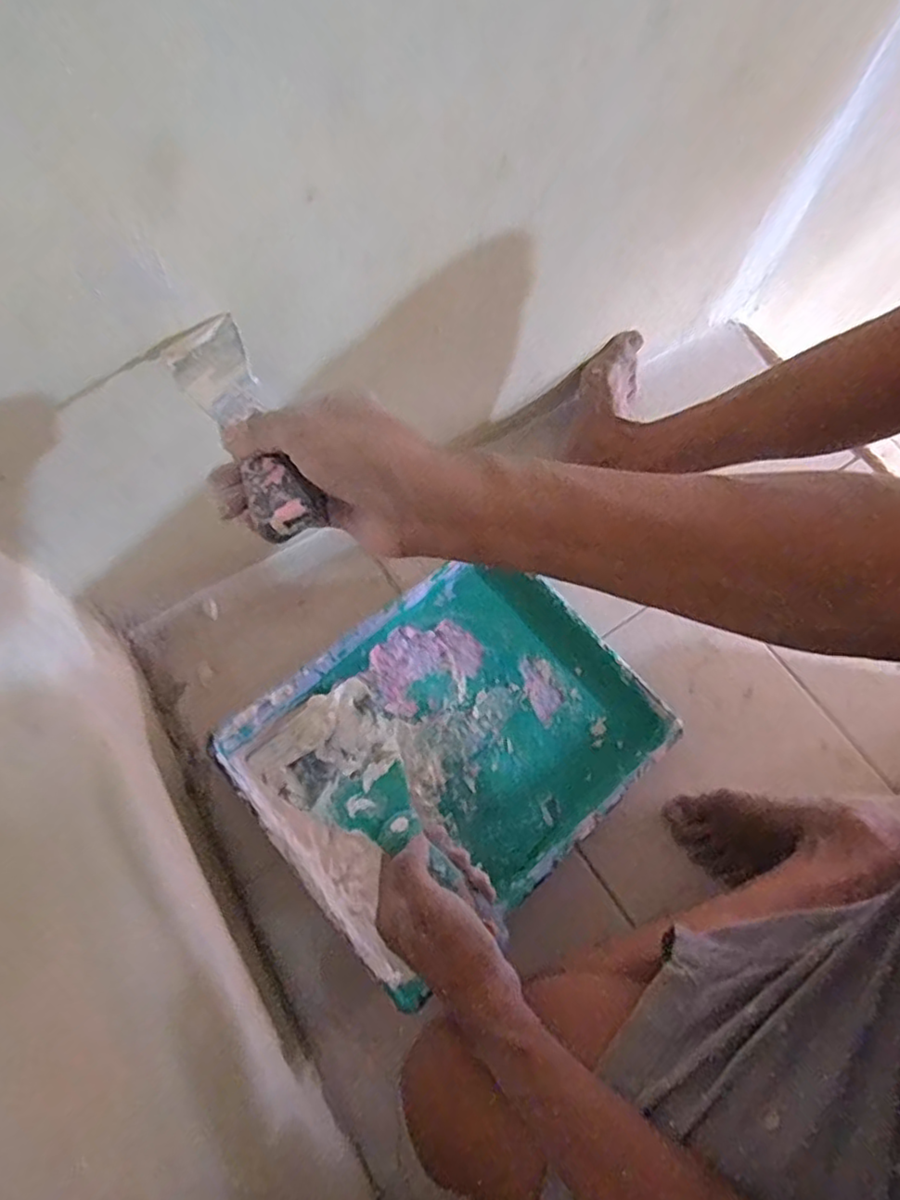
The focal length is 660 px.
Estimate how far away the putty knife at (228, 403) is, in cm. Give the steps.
Opposite edges: (192, 329), (300, 534)
True size across the view ≈ 12.4 cm
Apparent size = √((300 − 192)² + (534 − 329)²) = 232 px
Depth = focal length × true size / apparent size = 660 × 12.4 / 232 = 35.3 cm
